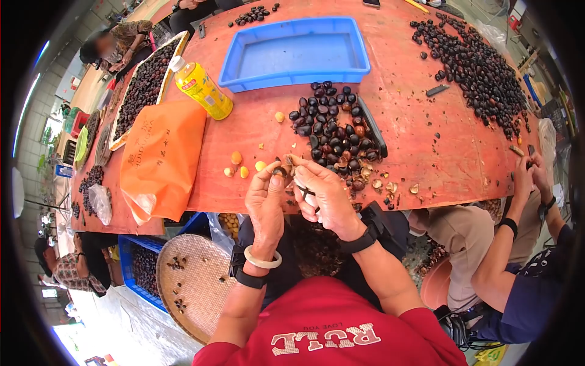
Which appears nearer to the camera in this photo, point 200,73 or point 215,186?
point 200,73

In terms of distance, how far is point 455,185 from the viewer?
0.324 m

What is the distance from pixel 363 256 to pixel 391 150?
0.227 metres

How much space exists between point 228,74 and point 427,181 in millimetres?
552

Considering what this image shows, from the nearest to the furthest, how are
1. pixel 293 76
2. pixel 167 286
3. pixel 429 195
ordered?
pixel 429 195, pixel 293 76, pixel 167 286

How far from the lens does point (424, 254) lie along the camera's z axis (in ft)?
2.127

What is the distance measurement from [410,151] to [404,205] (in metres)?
0.121

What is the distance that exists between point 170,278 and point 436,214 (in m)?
1.074

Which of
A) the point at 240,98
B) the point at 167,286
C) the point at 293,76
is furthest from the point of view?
the point at 167,286

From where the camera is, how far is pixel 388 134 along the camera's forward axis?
0.370 meters

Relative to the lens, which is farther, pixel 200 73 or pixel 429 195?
pixel 429 195

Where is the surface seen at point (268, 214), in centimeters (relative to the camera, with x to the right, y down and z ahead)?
(-4.5, 5.2, 28.0)

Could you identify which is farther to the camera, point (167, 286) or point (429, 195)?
point (167, 286)

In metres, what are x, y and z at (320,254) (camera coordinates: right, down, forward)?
(0.091, 0.297, 0.710)

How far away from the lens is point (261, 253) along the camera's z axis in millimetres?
289

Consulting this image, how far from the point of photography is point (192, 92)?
0.308 m

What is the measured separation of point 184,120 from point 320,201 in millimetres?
381

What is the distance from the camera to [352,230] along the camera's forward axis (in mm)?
268

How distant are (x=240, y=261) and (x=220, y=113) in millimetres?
340

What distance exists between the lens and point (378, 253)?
0.273m

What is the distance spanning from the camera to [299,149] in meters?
0.394

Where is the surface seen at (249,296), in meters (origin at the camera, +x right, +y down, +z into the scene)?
(-0.083, 0.202, 0.275)

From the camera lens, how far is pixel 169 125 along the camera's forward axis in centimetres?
37.8
